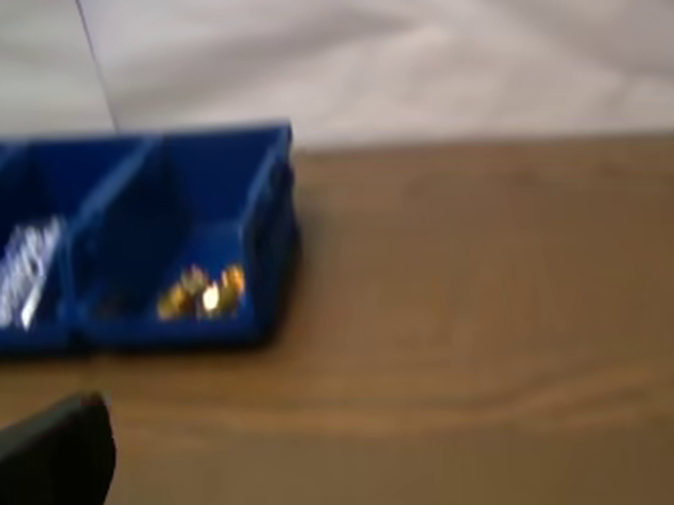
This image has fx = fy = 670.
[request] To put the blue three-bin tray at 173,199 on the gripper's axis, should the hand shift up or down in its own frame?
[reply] down
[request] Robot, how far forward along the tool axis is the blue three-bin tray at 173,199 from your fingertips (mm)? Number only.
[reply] 344
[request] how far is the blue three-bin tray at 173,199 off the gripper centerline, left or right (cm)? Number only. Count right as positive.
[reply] -19.4
